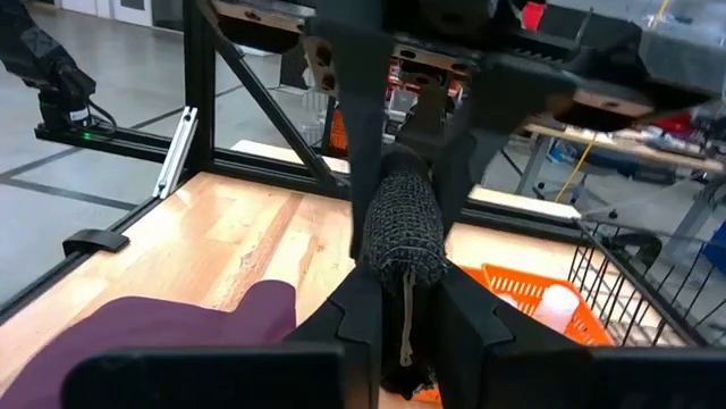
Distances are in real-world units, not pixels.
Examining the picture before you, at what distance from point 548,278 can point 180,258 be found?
1.383ft

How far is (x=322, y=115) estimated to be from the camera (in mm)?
2988

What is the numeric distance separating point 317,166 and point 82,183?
2.126m

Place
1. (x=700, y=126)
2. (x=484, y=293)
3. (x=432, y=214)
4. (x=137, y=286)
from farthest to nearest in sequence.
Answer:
(x=700, y=126) > (x=137, y=286) > (x=432, y=214) > (x=484, y=293)

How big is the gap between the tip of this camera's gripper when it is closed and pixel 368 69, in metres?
0.065

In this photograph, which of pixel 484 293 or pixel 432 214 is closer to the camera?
pixel 484 293

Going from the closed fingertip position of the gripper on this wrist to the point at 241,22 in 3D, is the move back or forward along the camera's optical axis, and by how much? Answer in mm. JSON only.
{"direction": "forward", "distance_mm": 45}

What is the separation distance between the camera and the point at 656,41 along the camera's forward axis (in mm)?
114

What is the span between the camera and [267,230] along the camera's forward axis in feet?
1.671

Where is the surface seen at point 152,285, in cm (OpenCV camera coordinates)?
(-22.1, 8.3, 37.9)

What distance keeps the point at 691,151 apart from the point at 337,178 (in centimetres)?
260.0

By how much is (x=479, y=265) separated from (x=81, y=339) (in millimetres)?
452

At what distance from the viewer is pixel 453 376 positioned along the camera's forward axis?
0.075 m

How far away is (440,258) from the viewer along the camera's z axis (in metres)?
0.093

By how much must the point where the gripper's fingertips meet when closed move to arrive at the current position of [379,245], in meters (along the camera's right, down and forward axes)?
(-0.007, -0.008, -0.012)

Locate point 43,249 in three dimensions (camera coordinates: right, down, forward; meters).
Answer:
(-1.390, 0.187, 1.567)

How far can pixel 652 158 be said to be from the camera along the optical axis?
2050 millimetres

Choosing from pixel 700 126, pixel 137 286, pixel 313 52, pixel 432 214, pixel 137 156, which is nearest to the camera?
pixel 432 214

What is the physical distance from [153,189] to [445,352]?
23.52 inches

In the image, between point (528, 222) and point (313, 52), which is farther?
point (528, 222)

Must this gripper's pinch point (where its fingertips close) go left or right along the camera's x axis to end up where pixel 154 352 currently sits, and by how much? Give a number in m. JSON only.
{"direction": "left", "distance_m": 0.031}

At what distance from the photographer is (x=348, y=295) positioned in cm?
7.6

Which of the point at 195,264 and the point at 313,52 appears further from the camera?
the point at 195,264

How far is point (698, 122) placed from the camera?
9.298 feet

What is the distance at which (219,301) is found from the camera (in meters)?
0.376

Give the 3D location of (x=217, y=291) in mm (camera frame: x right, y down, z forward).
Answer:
(-157, 91, 388)

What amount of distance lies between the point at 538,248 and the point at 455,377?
1.935ft
